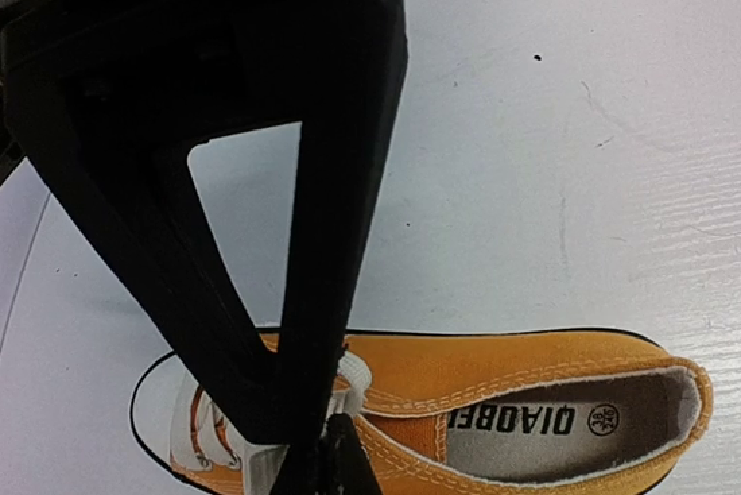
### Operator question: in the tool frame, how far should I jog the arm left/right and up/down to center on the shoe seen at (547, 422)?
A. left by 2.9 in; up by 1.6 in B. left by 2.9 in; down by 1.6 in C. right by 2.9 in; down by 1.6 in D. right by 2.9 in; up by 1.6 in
C

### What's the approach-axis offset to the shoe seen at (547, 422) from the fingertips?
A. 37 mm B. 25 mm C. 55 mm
B

